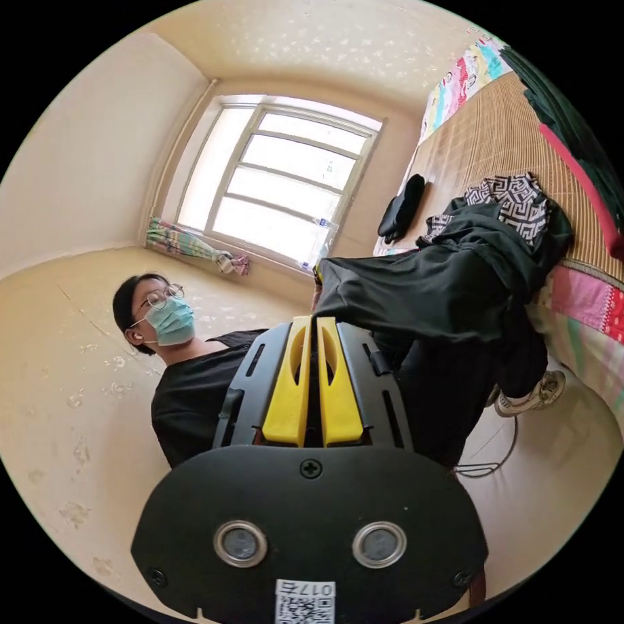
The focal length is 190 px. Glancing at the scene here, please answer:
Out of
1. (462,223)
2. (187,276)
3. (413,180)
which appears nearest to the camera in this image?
(462,223)

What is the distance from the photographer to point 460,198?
0.433 metres

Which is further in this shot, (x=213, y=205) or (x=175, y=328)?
(x=213, y=205)

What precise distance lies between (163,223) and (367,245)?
8.053ft

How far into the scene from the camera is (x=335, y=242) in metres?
1.848

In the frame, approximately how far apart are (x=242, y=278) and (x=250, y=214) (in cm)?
79.9

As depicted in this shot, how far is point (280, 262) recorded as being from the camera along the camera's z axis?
6.865ft

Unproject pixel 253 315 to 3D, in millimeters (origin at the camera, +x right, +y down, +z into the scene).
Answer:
(-471, 25, 1485)

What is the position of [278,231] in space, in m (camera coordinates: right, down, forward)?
(-0.387, -0.922, 2.061)

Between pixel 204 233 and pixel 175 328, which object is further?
pixel 204 233

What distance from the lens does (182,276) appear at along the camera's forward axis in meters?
1.652

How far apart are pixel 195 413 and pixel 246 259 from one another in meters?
1.822

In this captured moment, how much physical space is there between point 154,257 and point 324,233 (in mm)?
2044

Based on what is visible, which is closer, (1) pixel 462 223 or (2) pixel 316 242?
(1) pixel 462 223

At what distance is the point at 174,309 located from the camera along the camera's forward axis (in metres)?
0.470

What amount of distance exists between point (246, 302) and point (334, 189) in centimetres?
151.8

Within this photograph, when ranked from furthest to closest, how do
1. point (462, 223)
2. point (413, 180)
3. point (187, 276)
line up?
point (187, 276) > point (413, 180) > point (462, 223)

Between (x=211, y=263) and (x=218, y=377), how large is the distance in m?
1.947

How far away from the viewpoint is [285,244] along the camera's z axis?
2.090 meters

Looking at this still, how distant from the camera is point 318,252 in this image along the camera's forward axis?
79.85 inches

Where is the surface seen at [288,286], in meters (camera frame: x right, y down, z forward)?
(-0.257, -0.273, 2.037)

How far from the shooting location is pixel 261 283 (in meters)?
2.031

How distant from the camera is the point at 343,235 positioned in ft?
5.943
